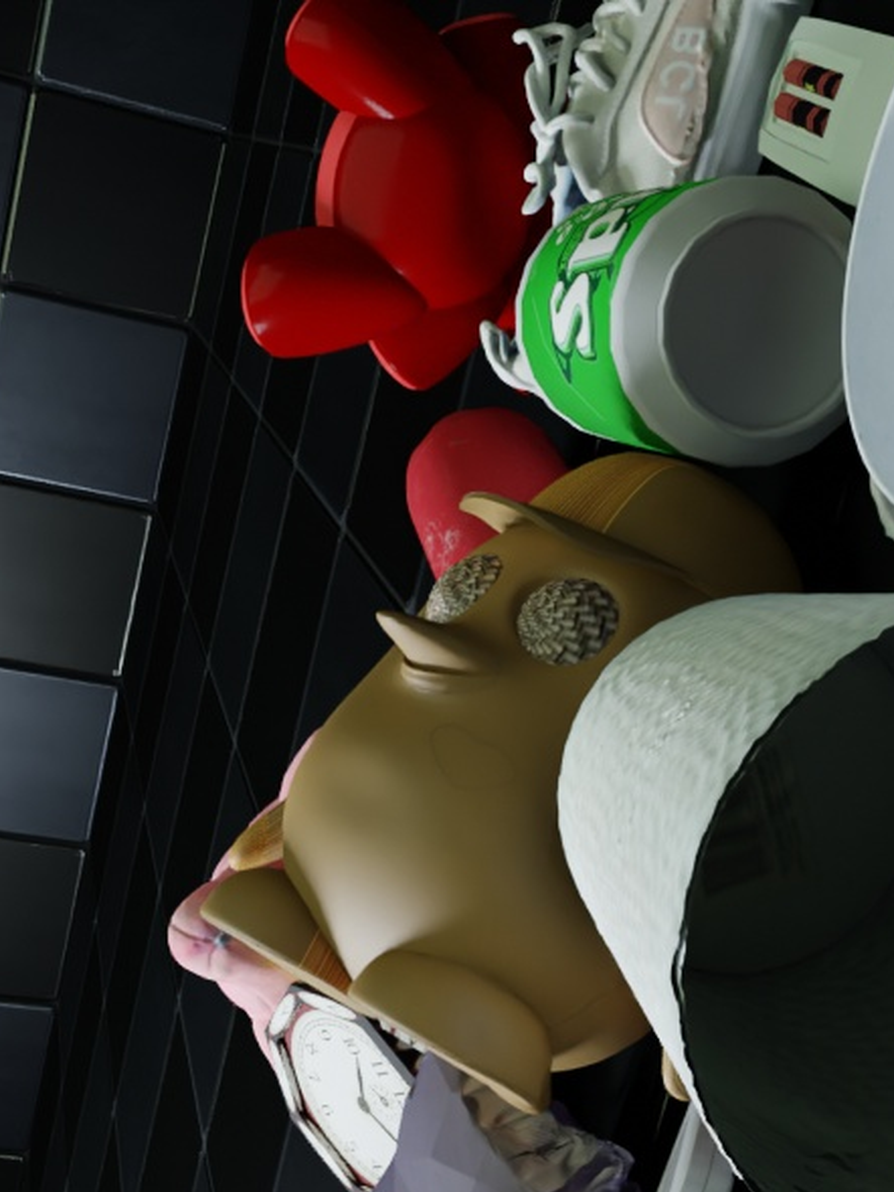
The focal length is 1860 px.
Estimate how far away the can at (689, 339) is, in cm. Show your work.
Edges: (481, 333), (840, 333)
True size: about 11.9 cm
Size in the image = 840 - 481 = 359 px
Distance = focal length * true size / size in the image = 1860 * 11.9 / 359 = 61.7 cm
